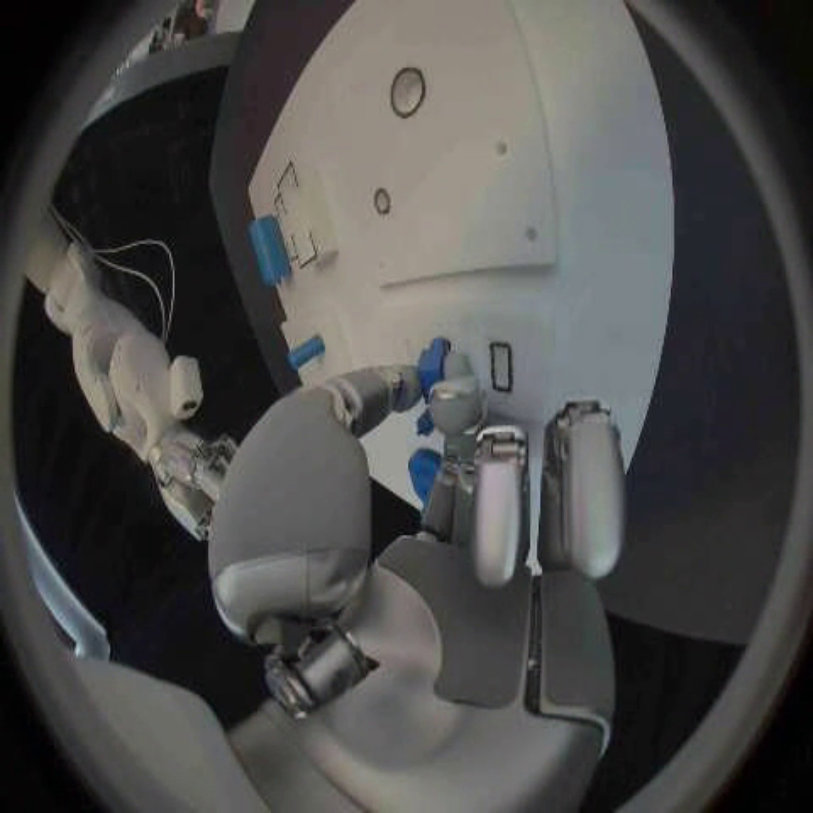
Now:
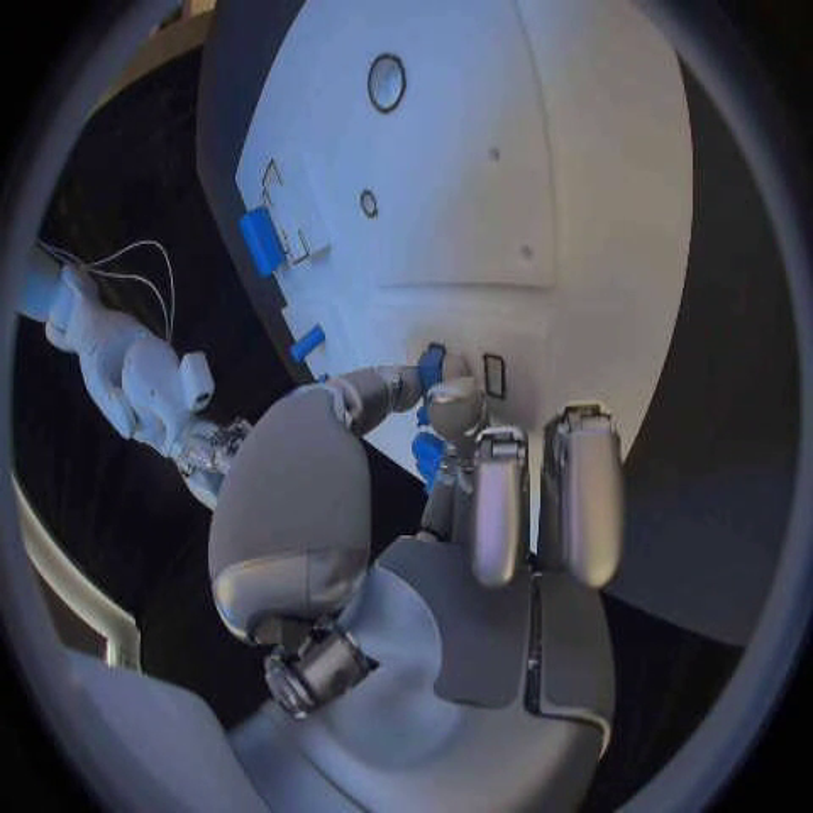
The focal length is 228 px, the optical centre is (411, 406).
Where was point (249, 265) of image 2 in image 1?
[252, 276]
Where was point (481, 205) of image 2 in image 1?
[489, 196]
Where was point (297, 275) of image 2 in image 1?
[302, 280]
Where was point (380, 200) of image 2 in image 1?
[393, 198]
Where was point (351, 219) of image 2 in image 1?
[363, 218]
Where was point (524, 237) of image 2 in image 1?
[528, 223]
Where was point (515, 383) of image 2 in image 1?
[518, 379]
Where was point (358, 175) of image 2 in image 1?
[373, 174]
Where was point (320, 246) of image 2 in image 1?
[330, 247]
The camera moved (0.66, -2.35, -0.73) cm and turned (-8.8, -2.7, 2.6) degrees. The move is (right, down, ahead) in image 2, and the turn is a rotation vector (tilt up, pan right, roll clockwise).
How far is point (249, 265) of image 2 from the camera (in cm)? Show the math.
Same point in image 1: (252, 276)
Lens distortion: too large to triangulate
Estimated depth ≈ 33.7 cm
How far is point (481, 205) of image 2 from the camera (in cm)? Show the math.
Same point in image 1: (489, 196)
Lens distortion: too large to triangulate
Estimated depth ≈ 7.4 cm
